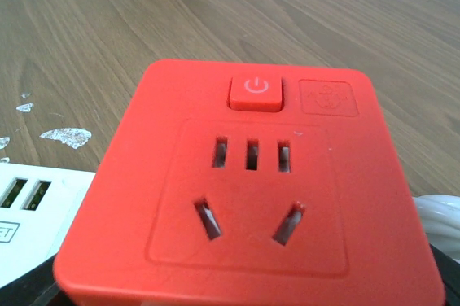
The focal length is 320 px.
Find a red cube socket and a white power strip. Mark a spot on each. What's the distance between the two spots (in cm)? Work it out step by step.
Red cube socket: at (249, 188), depth ≈ 5.9 cm
White power strip: at (30, 203), depth ≈ 11.8 cm
Gap across the image ≈ 8.3 cm
Depth gap = 11.8 − 5.9 = 5.9 cm
Total distance = √(gap across the image² + depth gap²) = √(8.3² + 5.9²) = 10.2 cm
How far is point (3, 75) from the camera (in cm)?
21.0
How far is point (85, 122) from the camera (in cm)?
18.6
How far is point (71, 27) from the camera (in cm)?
25.5
